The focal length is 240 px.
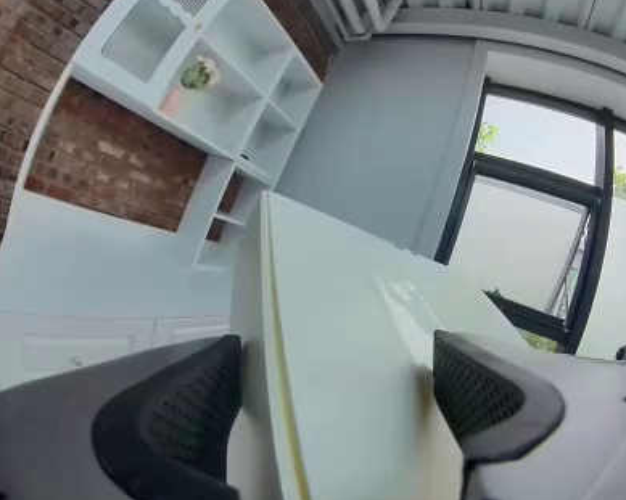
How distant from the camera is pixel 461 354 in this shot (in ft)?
0.293

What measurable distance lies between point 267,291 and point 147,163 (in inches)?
47.34

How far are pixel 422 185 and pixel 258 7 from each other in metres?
1.178

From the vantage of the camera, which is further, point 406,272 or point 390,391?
point 406,272

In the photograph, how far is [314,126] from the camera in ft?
5.206

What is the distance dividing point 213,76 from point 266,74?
1.083 feet

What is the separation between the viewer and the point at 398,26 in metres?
1.226

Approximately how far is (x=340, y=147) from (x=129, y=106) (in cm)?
116.6

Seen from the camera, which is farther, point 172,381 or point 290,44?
point 290,44

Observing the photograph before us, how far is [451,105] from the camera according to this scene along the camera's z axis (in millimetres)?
1120

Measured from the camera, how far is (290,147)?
1.226m

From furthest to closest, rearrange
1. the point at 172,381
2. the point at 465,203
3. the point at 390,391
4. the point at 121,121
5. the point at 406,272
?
the point at 465,203
the point at 121,121
the point at 406,272
the point at 390,391
the point at 172,381

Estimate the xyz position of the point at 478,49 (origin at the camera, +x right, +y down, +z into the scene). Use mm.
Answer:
(1066, -1280, 1029)

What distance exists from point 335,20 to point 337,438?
220.0 cm

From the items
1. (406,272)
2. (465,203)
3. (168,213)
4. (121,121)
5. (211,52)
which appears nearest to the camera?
(406,272)

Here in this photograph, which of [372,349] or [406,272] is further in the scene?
[406,272]

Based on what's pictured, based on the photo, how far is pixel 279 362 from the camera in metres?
0.091

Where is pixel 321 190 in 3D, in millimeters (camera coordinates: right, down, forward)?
(48, -373, 1489)

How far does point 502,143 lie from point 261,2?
1619mm

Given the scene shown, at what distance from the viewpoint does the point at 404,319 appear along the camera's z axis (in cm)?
13.5

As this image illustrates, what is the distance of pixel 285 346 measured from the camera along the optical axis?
0.096 metres

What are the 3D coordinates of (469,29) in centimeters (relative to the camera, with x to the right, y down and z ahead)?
(99.7, -140.3, 98.6)

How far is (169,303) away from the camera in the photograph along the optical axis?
695 mm
